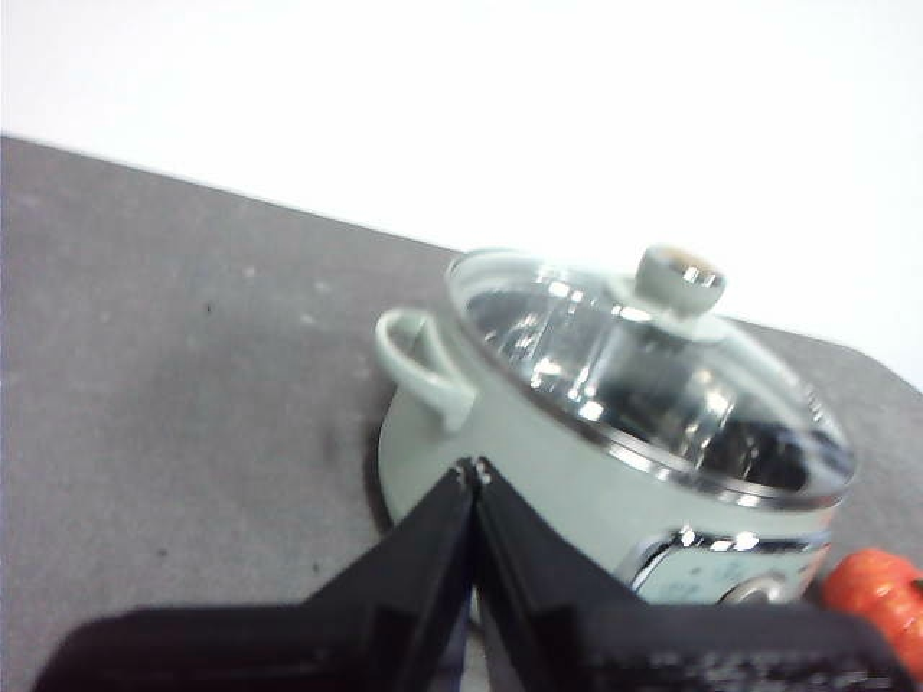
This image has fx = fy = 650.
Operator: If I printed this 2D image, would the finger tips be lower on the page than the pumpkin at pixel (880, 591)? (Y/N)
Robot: N
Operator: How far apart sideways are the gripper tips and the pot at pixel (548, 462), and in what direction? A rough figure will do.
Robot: right by 0.03 metres
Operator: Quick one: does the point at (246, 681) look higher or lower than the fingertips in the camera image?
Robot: lower
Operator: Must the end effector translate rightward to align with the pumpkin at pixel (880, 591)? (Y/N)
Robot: Y
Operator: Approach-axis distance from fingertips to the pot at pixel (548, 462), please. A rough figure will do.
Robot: 0.13 metres
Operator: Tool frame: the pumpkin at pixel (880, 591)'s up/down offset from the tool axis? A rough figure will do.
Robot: down by 0.22 metres
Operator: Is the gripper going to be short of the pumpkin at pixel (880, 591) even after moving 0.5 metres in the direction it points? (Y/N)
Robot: N
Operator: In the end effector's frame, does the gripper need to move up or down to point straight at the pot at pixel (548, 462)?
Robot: down
